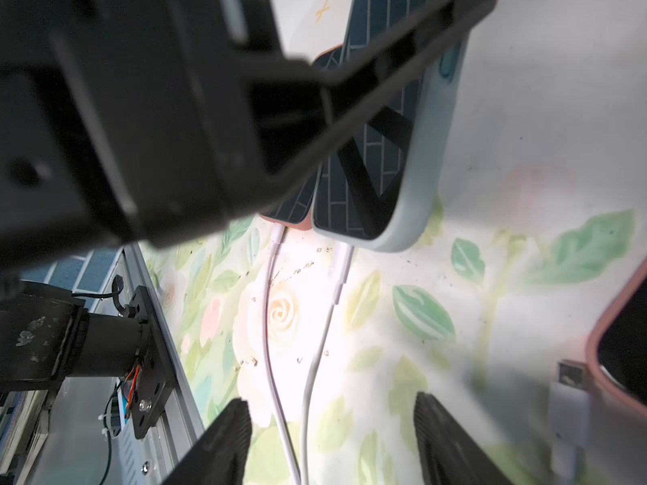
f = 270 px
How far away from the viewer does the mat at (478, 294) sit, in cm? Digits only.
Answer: 12.1
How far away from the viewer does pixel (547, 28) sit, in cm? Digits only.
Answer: 13.7
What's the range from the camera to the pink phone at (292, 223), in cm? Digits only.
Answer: 20.1
